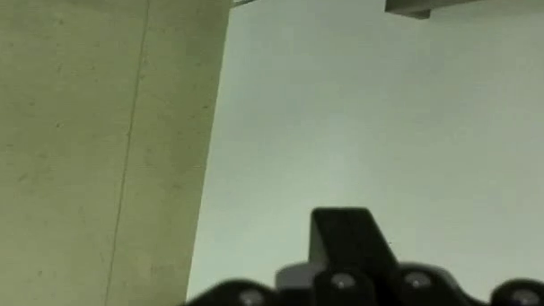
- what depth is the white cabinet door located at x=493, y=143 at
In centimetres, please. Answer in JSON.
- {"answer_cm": 45.9}
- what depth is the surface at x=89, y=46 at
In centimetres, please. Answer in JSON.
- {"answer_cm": 97.6}
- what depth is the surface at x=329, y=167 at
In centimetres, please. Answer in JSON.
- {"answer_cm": 66.5}
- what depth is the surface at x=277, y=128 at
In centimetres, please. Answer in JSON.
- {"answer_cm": 79.2}
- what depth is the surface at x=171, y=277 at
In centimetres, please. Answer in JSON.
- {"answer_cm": 107.0}
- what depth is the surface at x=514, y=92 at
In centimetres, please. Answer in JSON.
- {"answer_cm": 44.5}
